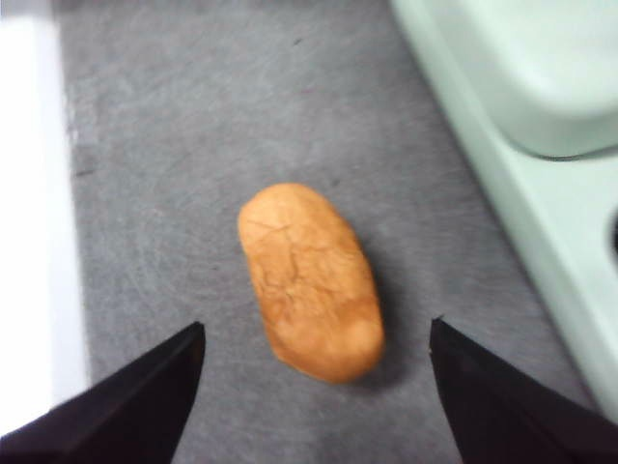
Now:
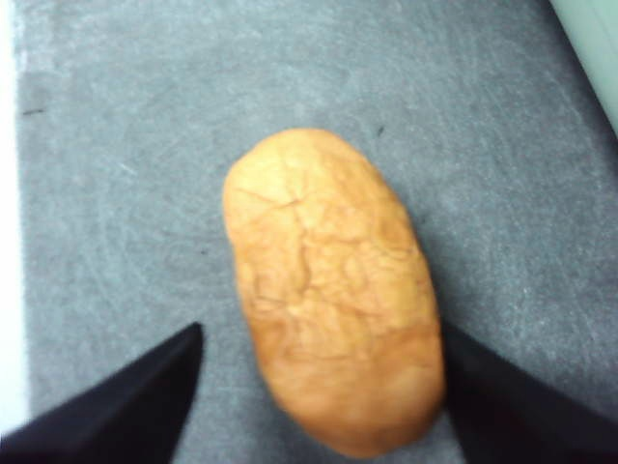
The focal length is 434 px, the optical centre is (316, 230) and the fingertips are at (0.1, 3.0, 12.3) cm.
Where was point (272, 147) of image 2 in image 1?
[268, 194]
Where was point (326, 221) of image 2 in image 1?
[306, 238]
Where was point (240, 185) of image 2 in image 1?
[250, 218]
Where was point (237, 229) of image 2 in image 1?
[250, 245]
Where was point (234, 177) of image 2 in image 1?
[245, 213]
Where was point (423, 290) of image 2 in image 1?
[366, 277]
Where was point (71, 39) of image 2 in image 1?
[111, 121]
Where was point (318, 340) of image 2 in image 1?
[305, 307]
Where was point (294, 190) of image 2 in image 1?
[285, 220]
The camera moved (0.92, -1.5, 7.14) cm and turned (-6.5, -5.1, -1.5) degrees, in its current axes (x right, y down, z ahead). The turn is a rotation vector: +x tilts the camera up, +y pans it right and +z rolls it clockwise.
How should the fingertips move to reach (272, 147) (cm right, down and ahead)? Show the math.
Match in image 1: (268, 194)
Lens distortion: small
Without the rotation = (268, 194) rotated by (6.5, 5.1, 1.5) degrees = (308, 143)
Parallax in x = 308 − 272 = 36 px
Pixels from centre = 308 − 316 = -8 px
Depth = (focal length × move right − pixels from centre × move ahead) / parallax = (434 × 0.92 − (-8) × 7.14) / 36 = (399.28 − (-57.12)) / 36 = 456.4 / 36 = 12.7 cm
Right of the camera = (x − centre x) × depth / focal length = (272 − 316) × 12.7 / 434 = -1.3 cm
Down from the camera = (y − centre y) × depth / focal length = (147 − 230) × 12.7 / 434 = -2.4 cm
From the fingertips = (right, down, depth) − fingertips = (-1.3, -2.4, 12.7) − (0.1, 3.0, 12.3) = (-1.4, -5.4, 0.4) cm
Is that point where the fingertips would close? no
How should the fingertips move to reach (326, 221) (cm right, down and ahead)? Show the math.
Match in image 1: (306, 238)
Lens distortion: small
Without the rotation = (306, 238) rotated by (6.5, 5.1, 1.5) degrees = (345, 189)
Parallax in y = 189 − 221 = -32 px
Pixels from centre = 189 − 230 = -41 px
Depth = (focal length × move down − pixels from centre × move ahead) / parallax = (434 × (-1.5) − (-41) × 7.14) / (-32) = (-651 − (-292.74)) / (-32) = -358.26 / (-32) = 11.2 cm
Right of the camera = (x − centre x) × depth / focal length = (326 − 316) × 11.2 / 434 = 0.3 cm
Down from the camera = (y − centre y) × depth / focal length = (221 − 230) × 11.2 / 434 = -0.2 cm
From the fingertips = (right, down, depth) − fingertips = (0.3, -0.2, 11.2) − (0.1, 3.0, 12.3) = (0.2, -3.2, -1.1) cm
Is that point where the fingertips would close? no
